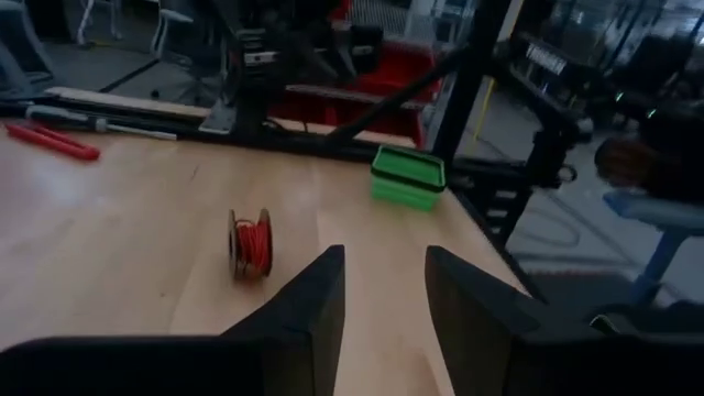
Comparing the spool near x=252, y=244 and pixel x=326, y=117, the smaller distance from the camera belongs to the spool near x=252, y=244.
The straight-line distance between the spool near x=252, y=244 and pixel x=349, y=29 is 274 mm.
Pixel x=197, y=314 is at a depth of 306 mm.
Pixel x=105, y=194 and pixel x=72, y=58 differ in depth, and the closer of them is pixel x=105, y=194.
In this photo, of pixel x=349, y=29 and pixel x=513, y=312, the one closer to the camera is pixel x=513, y=312.
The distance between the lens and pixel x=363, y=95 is 1943 mm.
